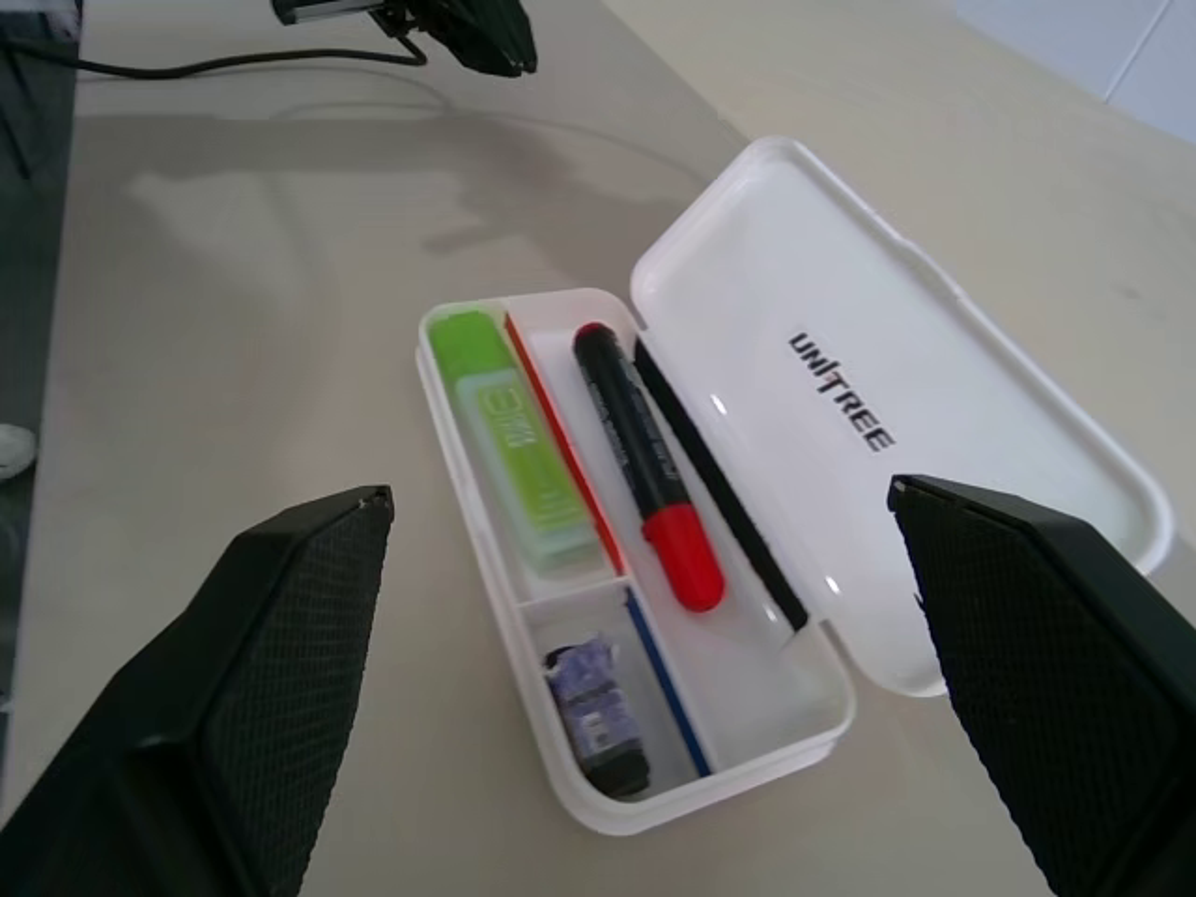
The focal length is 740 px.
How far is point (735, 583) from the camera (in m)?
0.245
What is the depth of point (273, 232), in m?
0.343
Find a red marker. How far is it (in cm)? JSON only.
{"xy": [675, 531], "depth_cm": 23.9}
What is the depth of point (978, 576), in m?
0.081
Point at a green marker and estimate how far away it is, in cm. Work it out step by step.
Location: (479, 369)
Edges: (481, 453), (543, 424)
Size in the image = √((543 - 481)² + (453 - 424)²) = 68 px
Real size ≈ 2.4 cm
Depth = focal length × real size / size in the image = 740 × 2.4 / 68 = 26.1 cm
